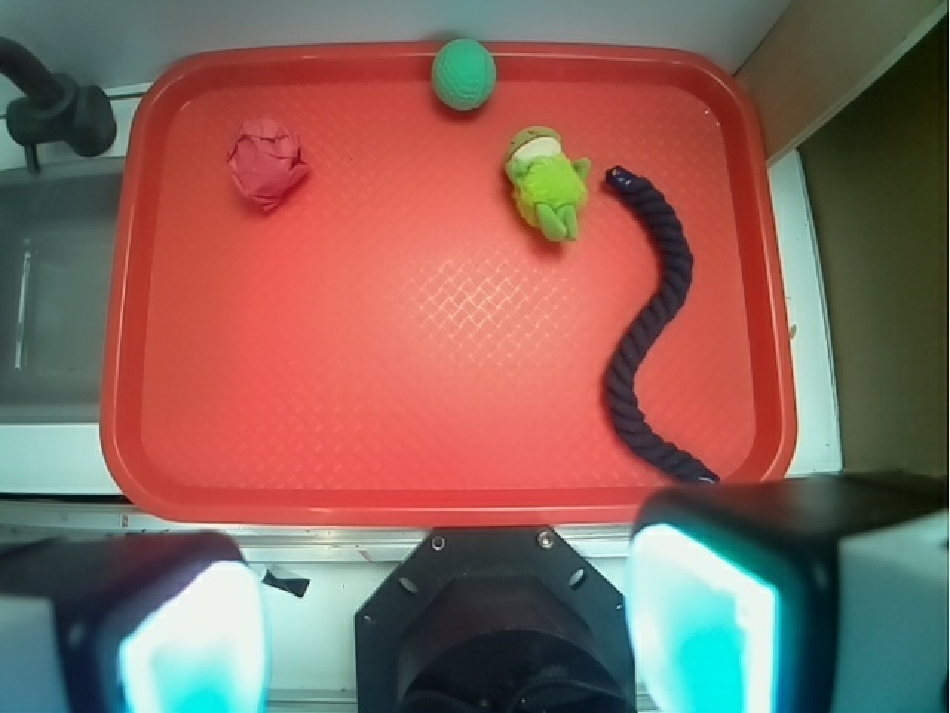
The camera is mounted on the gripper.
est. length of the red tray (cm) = 41.2
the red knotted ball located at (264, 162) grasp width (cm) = 4.2
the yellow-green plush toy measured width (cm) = 4.8
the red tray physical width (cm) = 25.8
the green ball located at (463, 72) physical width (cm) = 4.0
